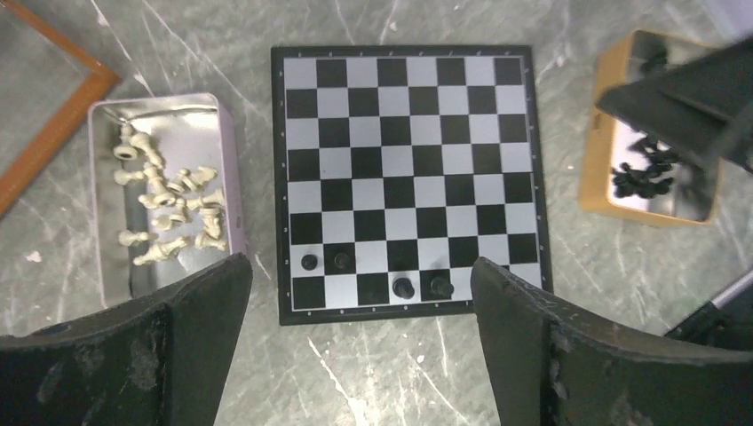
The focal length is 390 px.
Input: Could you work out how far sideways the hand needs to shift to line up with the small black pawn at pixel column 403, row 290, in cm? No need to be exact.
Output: 3 centimeters to the right.
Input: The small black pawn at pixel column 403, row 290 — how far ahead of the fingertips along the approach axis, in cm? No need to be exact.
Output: About 10 centimeters.
